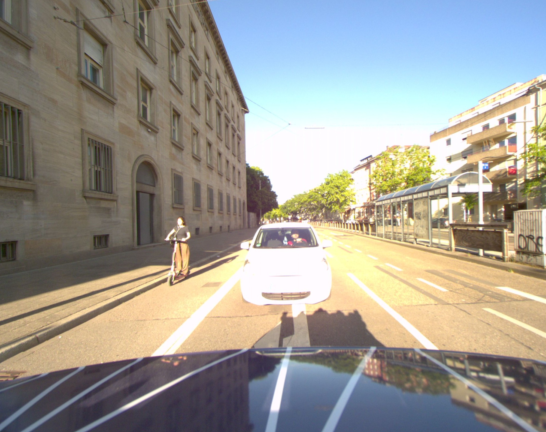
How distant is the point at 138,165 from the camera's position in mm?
12662

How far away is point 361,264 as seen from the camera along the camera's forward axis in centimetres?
859

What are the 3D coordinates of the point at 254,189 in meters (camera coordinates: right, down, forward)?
(-3.65, -5.44, 52.50)

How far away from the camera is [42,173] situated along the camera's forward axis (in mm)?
8028

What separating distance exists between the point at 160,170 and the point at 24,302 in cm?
1045

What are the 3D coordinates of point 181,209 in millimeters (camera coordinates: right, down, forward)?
(-6041, -426, 17186)

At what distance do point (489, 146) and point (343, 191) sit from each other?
3327 cm

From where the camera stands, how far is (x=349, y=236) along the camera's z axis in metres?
20.9

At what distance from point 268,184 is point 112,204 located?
52264 mm

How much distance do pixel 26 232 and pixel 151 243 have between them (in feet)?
23.0

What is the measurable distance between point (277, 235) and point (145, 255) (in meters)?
8.43

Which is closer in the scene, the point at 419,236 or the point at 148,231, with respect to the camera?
the point at 419,236

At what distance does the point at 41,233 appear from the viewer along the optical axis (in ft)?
25.9

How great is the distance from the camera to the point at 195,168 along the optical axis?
65.5 feet

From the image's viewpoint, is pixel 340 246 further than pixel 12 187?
Yes

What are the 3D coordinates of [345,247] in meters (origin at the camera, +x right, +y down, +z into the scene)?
(4.12, 1.77, 13.69)

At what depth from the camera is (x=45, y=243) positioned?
7991 millimetres

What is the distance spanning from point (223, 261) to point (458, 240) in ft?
30.2

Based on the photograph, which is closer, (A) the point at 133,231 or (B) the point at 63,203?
(B) the point at 63,203

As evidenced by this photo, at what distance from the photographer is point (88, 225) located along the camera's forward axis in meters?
9.63

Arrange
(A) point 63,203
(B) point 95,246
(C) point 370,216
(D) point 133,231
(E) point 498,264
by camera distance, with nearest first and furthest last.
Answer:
(E) point 498,264 → (A) point 63,203 → (B) point 95,246 → (D) point 133,231 → (C) point 370,216

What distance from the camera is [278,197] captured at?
61.8m

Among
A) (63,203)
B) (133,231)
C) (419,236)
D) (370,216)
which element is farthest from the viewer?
(370,216)
